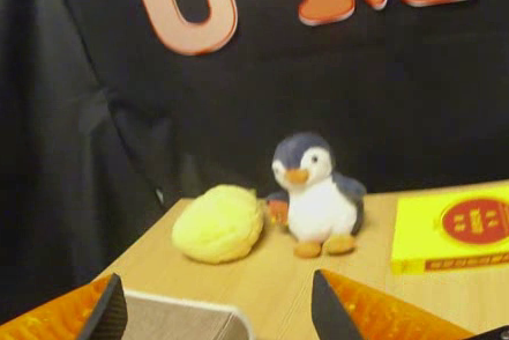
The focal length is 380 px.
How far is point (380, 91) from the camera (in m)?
0.73
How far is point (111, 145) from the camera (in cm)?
114.4
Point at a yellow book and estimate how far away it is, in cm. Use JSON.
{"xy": [464, 228], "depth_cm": 45.3}
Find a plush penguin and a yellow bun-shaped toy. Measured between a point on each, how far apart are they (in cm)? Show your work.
Plush penguin: pixel (316, 205), depth ≈ 58.4 cm
Yellow bun-shaped toy: pixel (218, 226), depth ≈ 62.4 cm
Difference in the image plane ≈ 16.5 cm
Depth difference = 62.4 − 58.4 = 4.0 cm
Distance = √(difference in the image plane² + depth difference²) = √(16.5² + 4.0²) = 17.0 cm
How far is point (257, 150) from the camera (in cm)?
99.0
